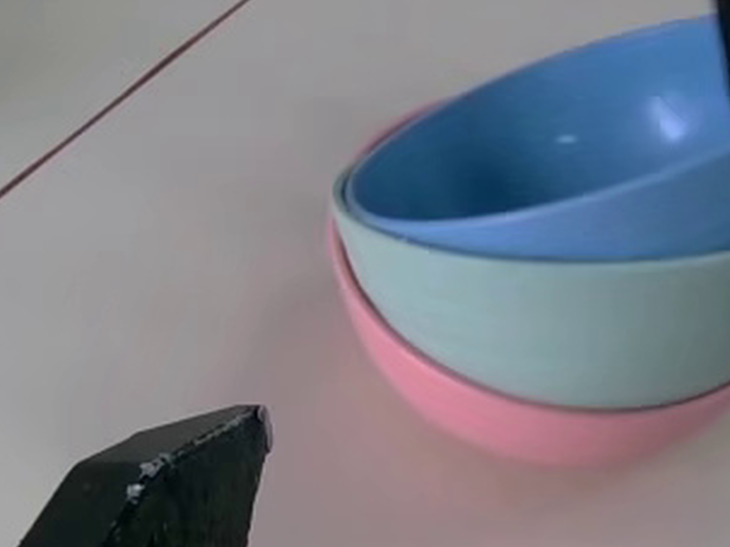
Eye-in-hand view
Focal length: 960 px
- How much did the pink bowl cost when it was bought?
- The photo can't tell me what the pink bowl cost.
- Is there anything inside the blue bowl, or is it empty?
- It looks empty.
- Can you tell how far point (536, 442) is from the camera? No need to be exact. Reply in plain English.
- Approximately 8 inches.
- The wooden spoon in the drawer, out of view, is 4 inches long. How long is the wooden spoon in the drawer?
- 4 inches
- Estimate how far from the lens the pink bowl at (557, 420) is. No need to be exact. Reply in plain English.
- Close to 8 inches.
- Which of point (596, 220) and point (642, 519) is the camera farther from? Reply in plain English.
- Point (642, 519) is farther.
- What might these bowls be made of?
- They seem to be made of smooth plastic or a glazed ceramic.
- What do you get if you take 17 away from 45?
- 28
